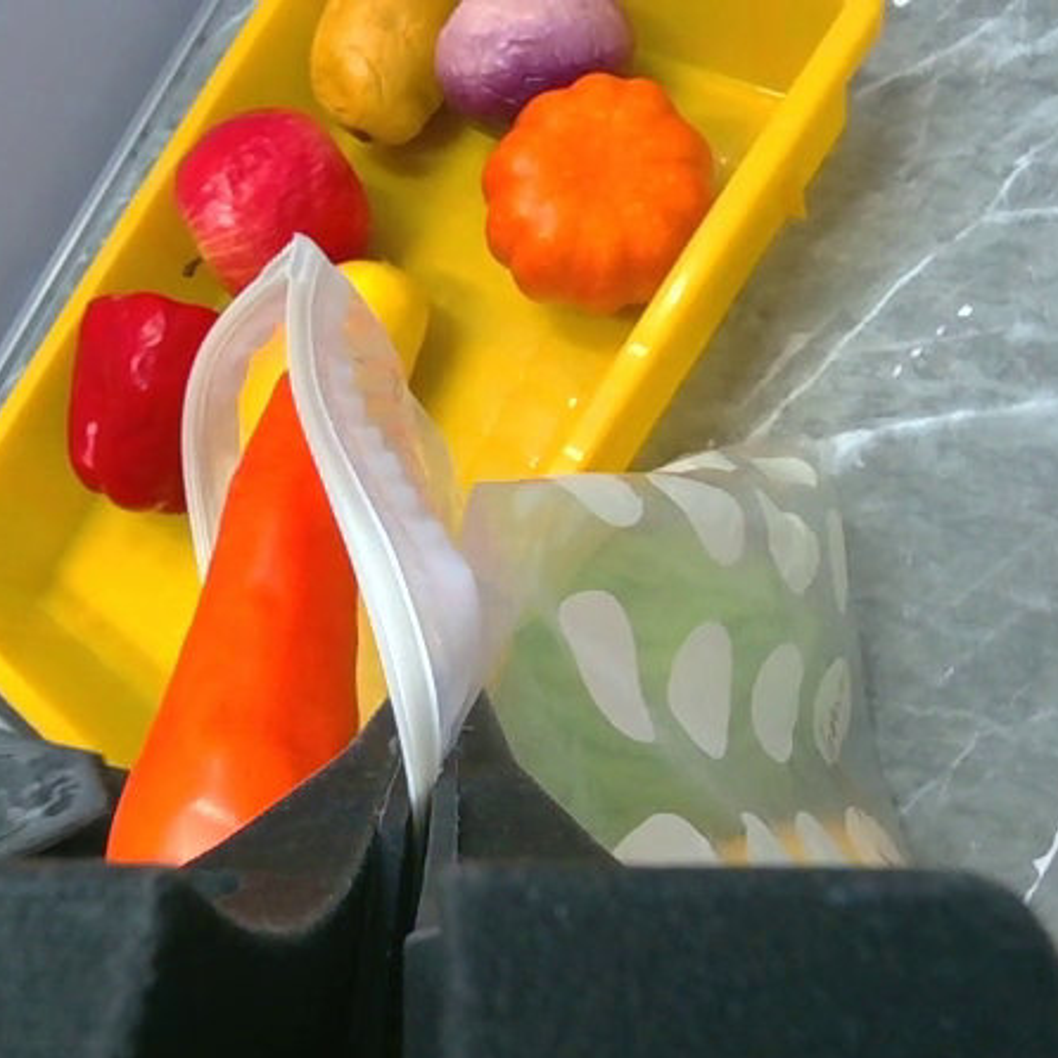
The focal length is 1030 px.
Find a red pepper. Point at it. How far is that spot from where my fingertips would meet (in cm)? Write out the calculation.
Where the fingertips would meet: pixel (440, 694), depth ~ 14.9 cm
Red pepper: pixel (145, 330), depth ~ 40.0 cm
Ahead = object depth - fingertip depth = 40.0 - 14.9 = 25.1 cm
Right of the fingertips ~ -12.5 cm
Down from the fingertips ~ -11.0 cm
Straight-line distance = sqrt(ahead**2 + right**2 + down**2) = sqrt(25.1**2 + (-12.5)**2 + (-11.0)**2) = 30.1 cm
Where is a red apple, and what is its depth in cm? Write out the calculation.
Pixel: (271, 188)
Edges: (184, 216), (353, 171)
Span in pixels = sqrt((353 - 184)**2 + (216 - 171)**2) = 175 px
Real span ~ 6.9 cm
Distance from the camera = focal length * real span / span in pixels = 1030 * 6.9 / 175 = 40.6 cm
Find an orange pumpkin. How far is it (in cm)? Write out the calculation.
Pixel: (598, 176)
Edges: (527, 296), (658, 89)
Span in pixels = sqrt((658 - 527)**2 + (296 - 89)**2) = 245 px
Real span ~ 8.1 cm
Distance from the camera = focal length * real span / span in pixels = 1030 * 8.1 / 245 = 34.1 cm
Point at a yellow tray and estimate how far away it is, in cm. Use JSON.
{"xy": [46, 575], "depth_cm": 47.6}
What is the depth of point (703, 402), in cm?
37.7
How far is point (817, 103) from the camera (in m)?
0.320
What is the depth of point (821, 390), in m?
0.361
